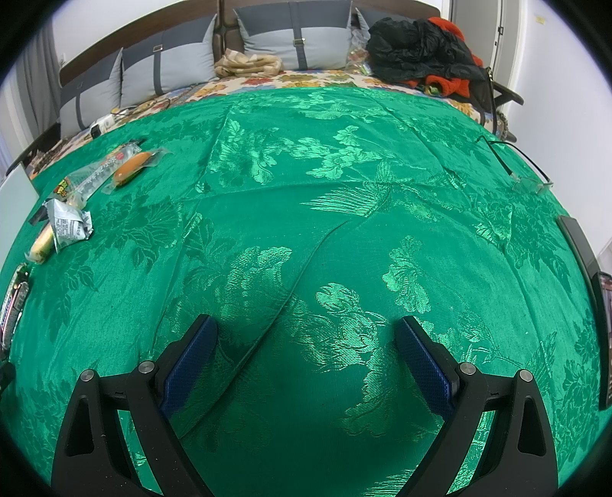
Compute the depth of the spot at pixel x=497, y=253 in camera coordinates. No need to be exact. 143 mm.
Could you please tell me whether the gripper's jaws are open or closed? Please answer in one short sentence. The gripper's jaws are open.
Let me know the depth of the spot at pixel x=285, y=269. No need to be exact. 138 mm.
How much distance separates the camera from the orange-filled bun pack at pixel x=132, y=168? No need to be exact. 207 mm.
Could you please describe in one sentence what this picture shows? A two-fingered gripper is held over a shiny green floral cloth, with several wrapped items on the left, a pair of glasses on the right, and cushions and a dark and orange garment at the back.
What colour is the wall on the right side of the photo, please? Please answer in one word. White
